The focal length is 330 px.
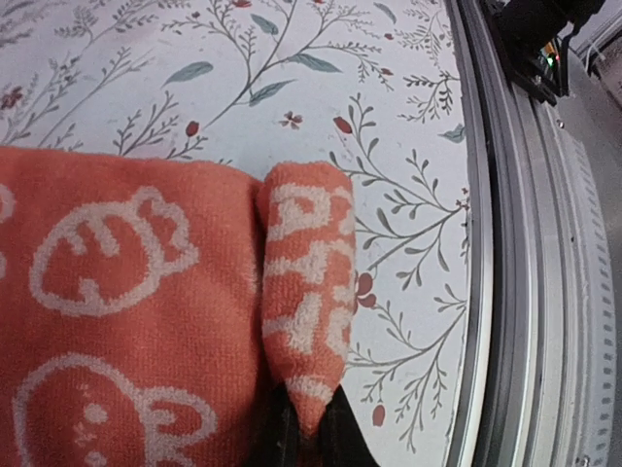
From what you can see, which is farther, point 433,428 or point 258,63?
point 258,63

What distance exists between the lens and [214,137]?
131mm

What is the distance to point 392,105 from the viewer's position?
0.170 m

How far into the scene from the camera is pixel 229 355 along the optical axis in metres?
0.086

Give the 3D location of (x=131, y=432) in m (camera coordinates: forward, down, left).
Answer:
(0.074, 0.059, 0.051)

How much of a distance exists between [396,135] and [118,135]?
132 mm

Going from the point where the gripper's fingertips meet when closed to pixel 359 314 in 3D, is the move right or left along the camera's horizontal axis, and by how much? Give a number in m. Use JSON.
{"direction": "right", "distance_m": 0.019}

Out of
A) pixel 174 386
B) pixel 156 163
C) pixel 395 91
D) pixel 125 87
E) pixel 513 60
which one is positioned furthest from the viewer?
pixel 513 60

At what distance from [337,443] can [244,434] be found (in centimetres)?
3.4

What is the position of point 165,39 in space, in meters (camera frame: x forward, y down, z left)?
(0.143, -0.099, 0.075)

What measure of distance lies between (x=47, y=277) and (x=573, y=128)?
411 mm

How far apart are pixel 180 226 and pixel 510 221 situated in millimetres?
188

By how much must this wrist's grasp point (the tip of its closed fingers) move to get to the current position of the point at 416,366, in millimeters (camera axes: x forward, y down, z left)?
(27, 3, -43)

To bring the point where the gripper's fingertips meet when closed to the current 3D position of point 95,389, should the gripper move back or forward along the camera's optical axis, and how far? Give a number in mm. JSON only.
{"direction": "back", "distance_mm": 19}

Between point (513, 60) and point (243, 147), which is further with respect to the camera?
point (513, 60)

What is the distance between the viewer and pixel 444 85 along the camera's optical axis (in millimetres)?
197

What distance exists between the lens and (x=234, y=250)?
96 mm

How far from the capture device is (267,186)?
0.330 ft

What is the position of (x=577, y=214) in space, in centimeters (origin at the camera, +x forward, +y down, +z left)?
(19.8, -1.1, -20.9)

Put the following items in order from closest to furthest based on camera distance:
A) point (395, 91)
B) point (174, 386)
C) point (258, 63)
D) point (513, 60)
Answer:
point (174, 386) < point (258, 63) < point (395, 91) < point (513, 60)

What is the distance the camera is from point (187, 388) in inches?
3.23

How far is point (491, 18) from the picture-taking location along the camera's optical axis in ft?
0.894

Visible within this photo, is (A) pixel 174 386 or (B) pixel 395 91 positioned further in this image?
(B) pixel 395 91

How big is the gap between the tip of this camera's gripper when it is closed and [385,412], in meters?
0.038

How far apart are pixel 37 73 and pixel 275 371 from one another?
0.576 ft

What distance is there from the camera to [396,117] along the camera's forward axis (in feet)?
0.550
